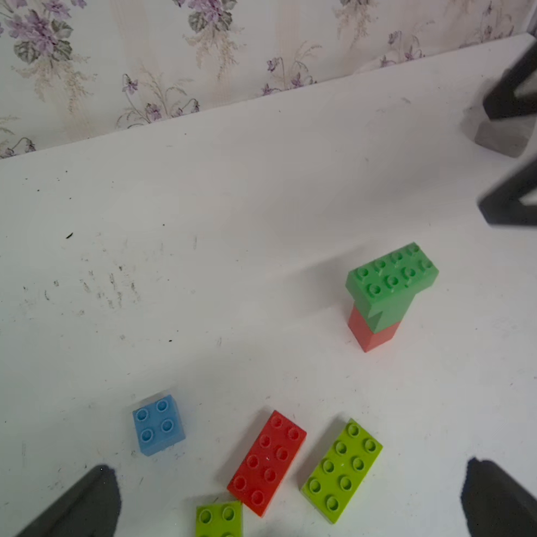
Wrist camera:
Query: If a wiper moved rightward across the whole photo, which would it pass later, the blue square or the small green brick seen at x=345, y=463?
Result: the small green brick
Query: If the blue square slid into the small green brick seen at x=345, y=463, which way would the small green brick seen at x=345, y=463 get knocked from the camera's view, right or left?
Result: right
